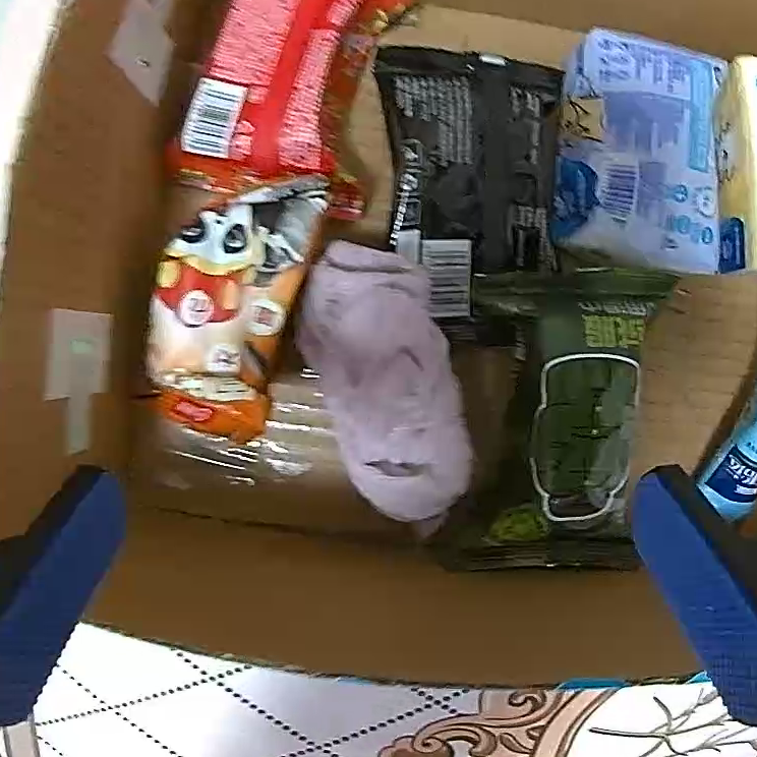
Question: Does the lilac cloth @ (367, 332) come in wider than 6 cm?
[a] No [b] Yes
Answer: a

Question: vertically in the picture, does the red pack @ (294, 47) go down or up to reach the blue tissue pack @ (638, 198)?
[a] down [b] up
Answer: a

Question: With respect to the image's vertical axis, is the red pack @ (294, 47) displaced down or up from the panda snack bag @ (231, 272)?
[a] up [b] down
Answer: a

Question: When the lilac cloth @ (367, 332) is moved to the panda snack bag @ (231, 272), does it go right or left in the photo?
[a] left [b] right
Answer: a

Question: Horizontally in the photo, is the path from the panda snack bag @ (231, 272) to the blue tissue pack @ (638, 198) to the right or to the left?
[a] right [b] left
Answer: a

Question: The blue tissue pack @ (638, 198): which way does the red pack @ (294, 47) have to move to get there, right or left?
[a] right [b] left
Answer: a

Question: which way does the red pack @ (294, 47) move in the image to get to the lilac cloth @ (367, 332), up or down?
[a] down [b] up
Answer: a

